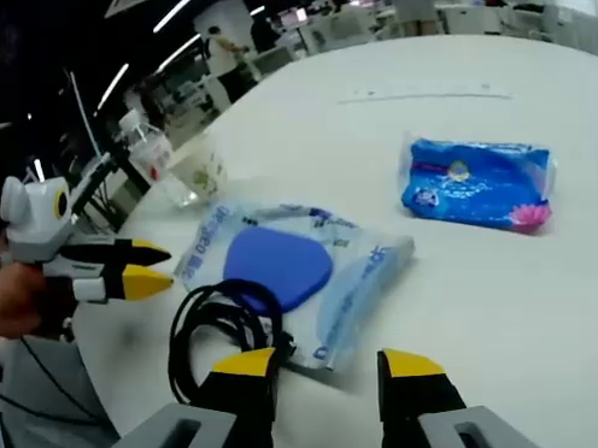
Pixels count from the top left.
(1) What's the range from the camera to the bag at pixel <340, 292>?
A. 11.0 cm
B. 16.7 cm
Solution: B
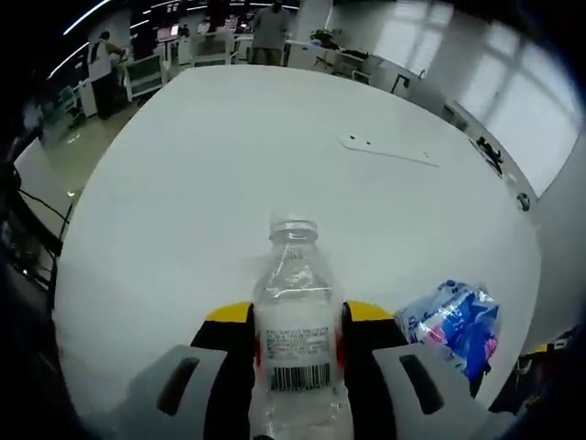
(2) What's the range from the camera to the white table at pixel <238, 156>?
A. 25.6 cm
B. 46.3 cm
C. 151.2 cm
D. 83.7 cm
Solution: A
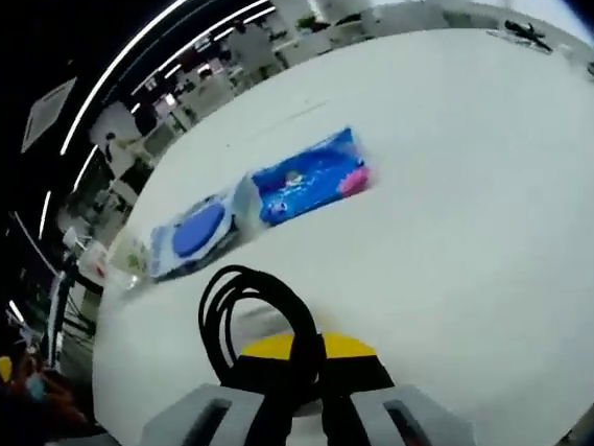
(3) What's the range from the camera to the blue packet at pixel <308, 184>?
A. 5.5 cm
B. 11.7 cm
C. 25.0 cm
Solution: C
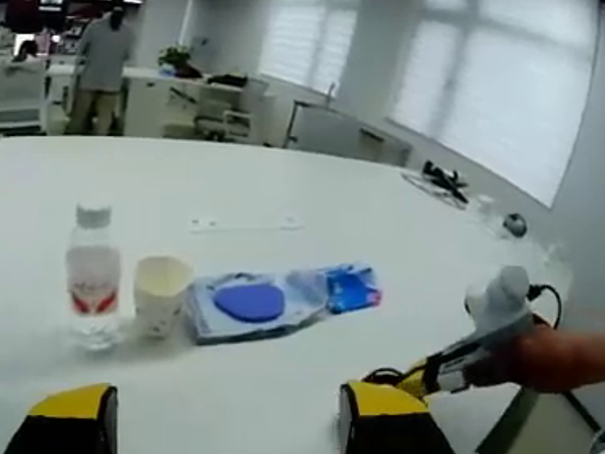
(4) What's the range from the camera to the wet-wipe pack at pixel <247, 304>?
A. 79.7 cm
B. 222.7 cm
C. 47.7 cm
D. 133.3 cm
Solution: C
